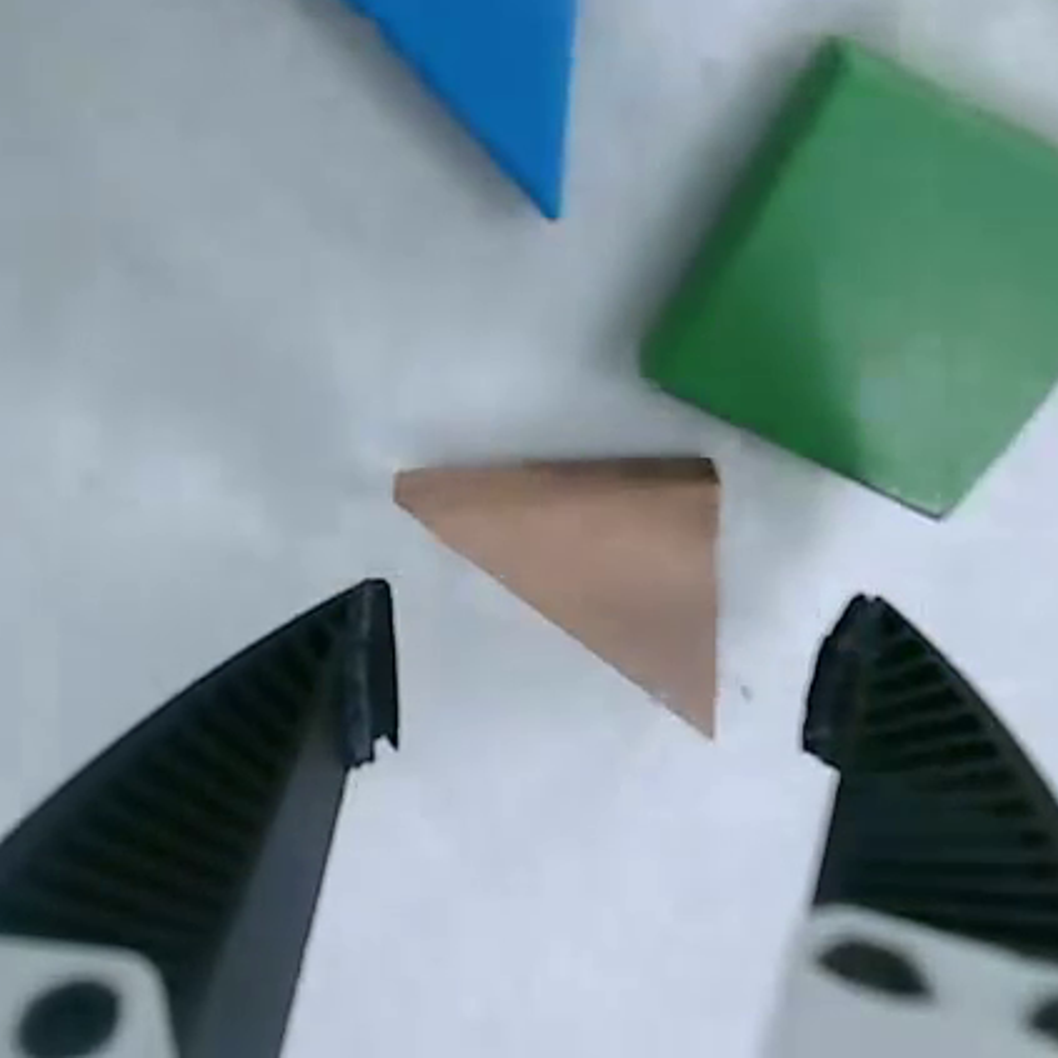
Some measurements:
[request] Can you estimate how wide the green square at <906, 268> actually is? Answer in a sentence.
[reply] The width across the green square at <906, 268> works out to 3.7 centimeters.
